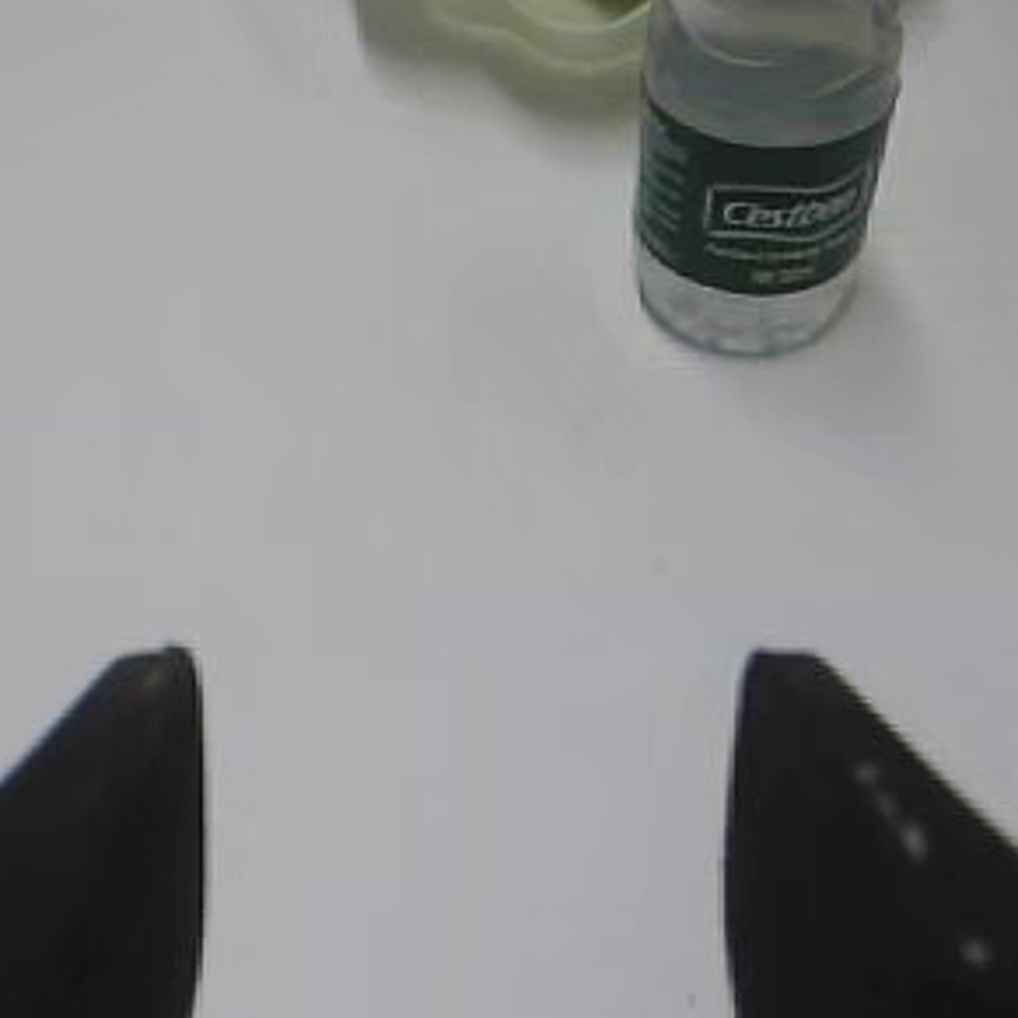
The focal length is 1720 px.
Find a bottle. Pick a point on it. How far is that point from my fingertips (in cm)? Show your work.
Where the fingertips would meet: pixel (461, 825), depth ≈ 12.0 cm
Bottle: pixel (778, 43), depth ≈ 39.2 cm
Forward = object depth - fingertip depth = 39.2 - 12.0 = 27.2 cm
Right of the fingertips ≈ 7.8 cm
Down from the fingertips ≈ -9.8 cm
Total distance = √(forward² + right² + down²) = √(27.2² + 7.8² + (-9.8)²) = 29.9 cm
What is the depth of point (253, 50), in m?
0.560
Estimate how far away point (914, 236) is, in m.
0.494
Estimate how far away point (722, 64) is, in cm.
39.9
